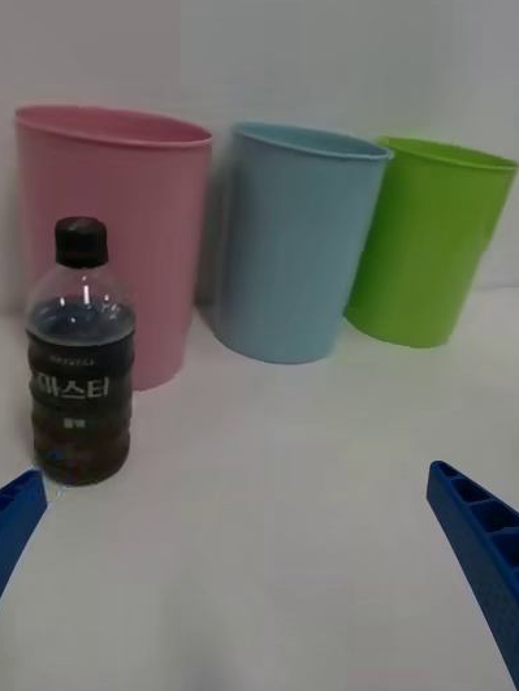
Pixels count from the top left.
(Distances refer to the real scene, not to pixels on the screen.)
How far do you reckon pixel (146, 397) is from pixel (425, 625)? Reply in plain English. Close to 286 millimeters.
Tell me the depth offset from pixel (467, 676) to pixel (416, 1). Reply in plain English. Just about 282 millimeters.
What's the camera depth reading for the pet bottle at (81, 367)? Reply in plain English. 309 millimeters.
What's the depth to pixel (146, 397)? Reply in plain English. It's about 470 millimeters away.
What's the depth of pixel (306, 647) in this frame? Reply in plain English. Somewhere near 281 millimeters.
